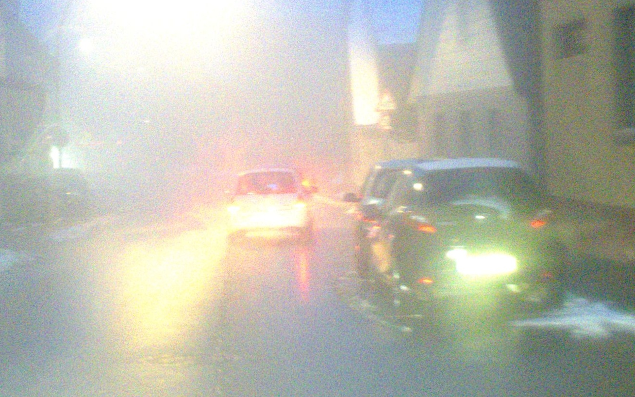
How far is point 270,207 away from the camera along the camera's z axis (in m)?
31.2

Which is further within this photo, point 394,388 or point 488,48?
point 488,48

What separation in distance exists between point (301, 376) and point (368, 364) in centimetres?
63

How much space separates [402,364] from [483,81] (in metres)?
20.9

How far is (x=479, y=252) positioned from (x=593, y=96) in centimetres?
700

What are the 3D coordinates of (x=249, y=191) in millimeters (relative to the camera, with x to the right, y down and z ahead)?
(-1278, -130, 31287)

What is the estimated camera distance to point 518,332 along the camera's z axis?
1581 cm

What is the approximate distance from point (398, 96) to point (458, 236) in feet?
122

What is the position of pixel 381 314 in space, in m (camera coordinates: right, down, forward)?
(0.63, 1.14, 16.49)

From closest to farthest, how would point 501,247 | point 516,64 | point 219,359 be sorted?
point 219,359
point 501,247
point 516,64

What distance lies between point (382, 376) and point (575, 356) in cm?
191

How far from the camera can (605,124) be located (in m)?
21.5

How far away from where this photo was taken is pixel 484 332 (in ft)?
51.5

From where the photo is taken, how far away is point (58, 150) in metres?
45.3

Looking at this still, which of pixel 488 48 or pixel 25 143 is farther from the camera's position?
pixel 25 143

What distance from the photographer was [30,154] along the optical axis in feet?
153

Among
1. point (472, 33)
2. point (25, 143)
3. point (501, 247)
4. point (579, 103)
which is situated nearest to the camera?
point (501, 247)

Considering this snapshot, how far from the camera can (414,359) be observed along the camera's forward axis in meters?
12.8

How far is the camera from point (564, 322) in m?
15.1

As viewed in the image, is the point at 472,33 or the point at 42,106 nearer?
the point at 472,33

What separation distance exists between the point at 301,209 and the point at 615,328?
1702 cm

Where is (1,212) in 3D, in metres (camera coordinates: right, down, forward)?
(-7.98, 0.36, 41.82)

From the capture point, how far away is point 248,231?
3120 centimetres
